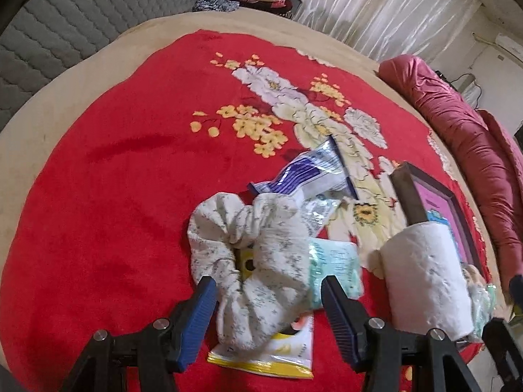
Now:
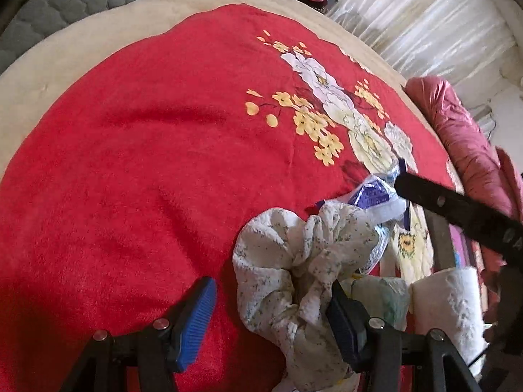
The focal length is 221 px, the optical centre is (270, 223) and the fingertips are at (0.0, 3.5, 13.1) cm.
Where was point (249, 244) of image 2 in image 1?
[199, 224]
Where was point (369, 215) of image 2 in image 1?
[299, 192]
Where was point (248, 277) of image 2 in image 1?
[202, 247]
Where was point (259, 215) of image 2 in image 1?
[206, 201]
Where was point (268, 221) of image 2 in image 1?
[214, 205]
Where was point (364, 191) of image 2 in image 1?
[291, 169]
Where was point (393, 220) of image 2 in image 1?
[332, 191]
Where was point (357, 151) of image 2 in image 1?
[303, 140]
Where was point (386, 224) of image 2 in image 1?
[329, 195]
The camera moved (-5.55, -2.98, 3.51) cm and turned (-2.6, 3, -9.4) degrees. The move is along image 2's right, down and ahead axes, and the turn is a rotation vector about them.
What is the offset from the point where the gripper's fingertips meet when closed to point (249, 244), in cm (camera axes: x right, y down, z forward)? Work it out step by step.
Match in image 1: (199, 224)
Lens distortion: too large to triangulate
Estimated depth ≈ 12.2 cm
Right of the camera = (x - centre x) · depth / focal length = (249 - 270) · 12.2 / 221 = -1.2 cm
Down from the camera = (y - centre y) · depth / focal length = (244 - 223) · 12.2 / 221 = 1.2 cm
Offset = (right, down, depth) - fingertips = (-1.2, 1.2, 12.2) - (0.0, 3.5, 13.1) = (-1.2, -2.3, -0.9) cm
Between the fingers? no
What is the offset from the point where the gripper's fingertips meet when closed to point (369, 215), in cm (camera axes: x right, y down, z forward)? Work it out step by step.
Match in image 1: (299, 192)
Lens distortion: too large to triangulate
Estimated depth ≈ 16.7 cm
Right of the camera ≈ 8.1 cm
Down from the camera ≈ -0.6 cm
Offset = (right, down, depth) - fingertips = (8.1, -0.6, 16.7) - (0.0, 3.5, 13.1) = (8.1, -4.1, 3.6) cm
Between the fingers? no
